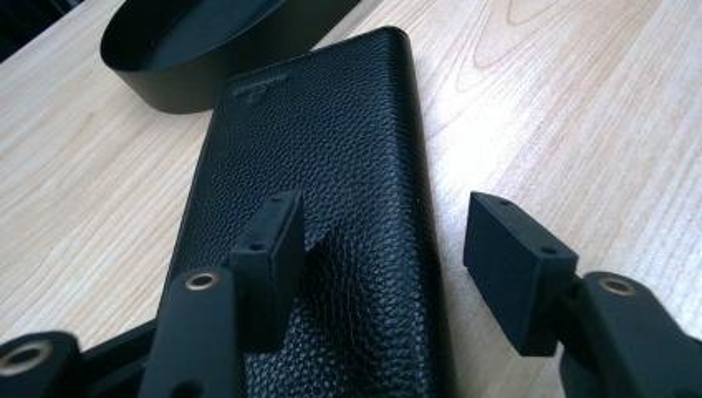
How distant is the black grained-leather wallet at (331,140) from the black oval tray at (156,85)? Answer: Around 0.120 m.
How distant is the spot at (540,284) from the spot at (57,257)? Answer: Around 0.213 m.
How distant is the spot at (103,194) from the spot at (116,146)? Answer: Around 0.037 m.
